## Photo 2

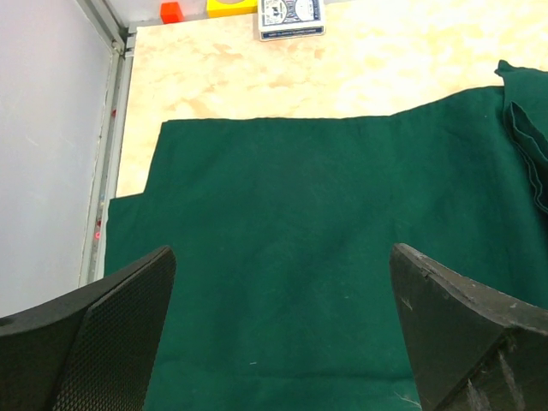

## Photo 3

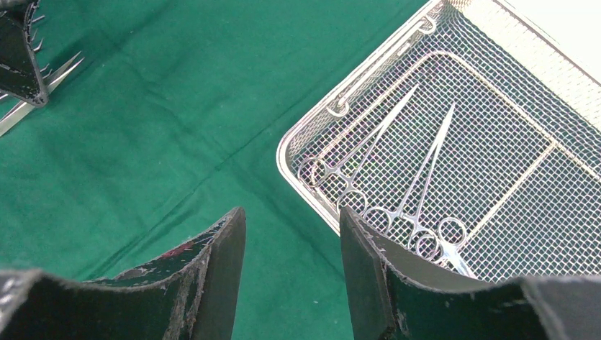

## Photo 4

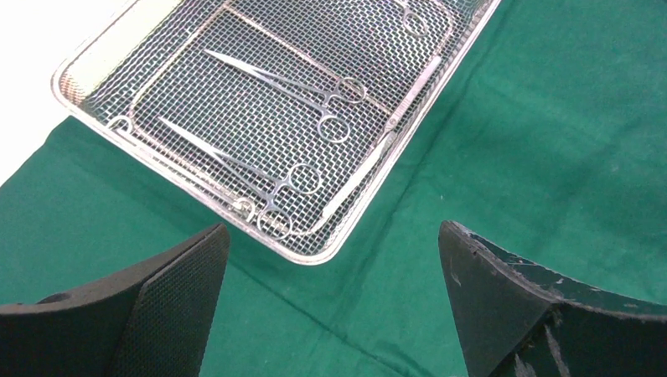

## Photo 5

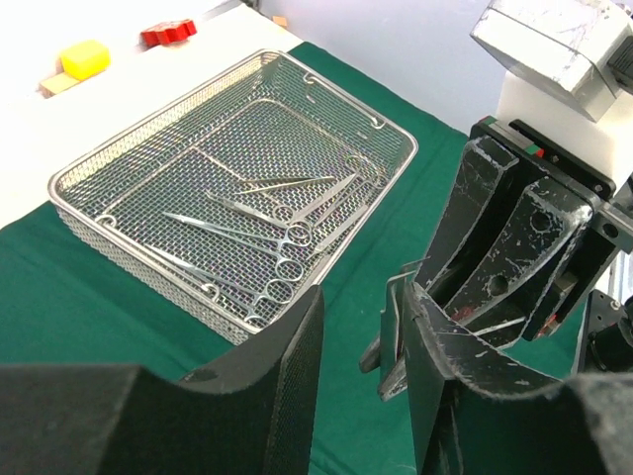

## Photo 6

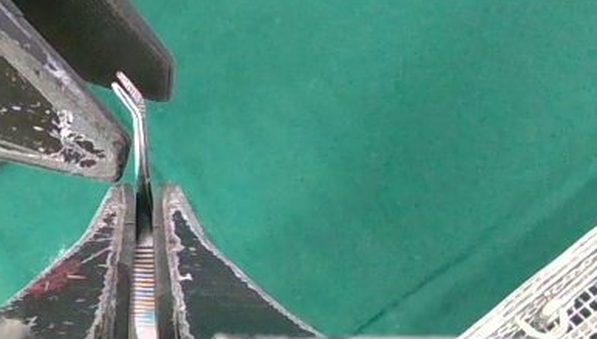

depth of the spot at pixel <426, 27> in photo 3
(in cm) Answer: 27.8
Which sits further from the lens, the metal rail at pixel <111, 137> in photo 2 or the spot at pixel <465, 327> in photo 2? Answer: metal rail at pixel <111, 137> in photo 2
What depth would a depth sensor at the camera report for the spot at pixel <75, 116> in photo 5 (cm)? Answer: 53.2
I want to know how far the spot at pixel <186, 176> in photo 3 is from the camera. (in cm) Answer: 30.8
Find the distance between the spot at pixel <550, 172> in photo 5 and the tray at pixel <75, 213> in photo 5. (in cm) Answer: 37.5
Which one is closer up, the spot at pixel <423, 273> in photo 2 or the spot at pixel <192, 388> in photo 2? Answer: spot at pixel <423, 273> in photo 2
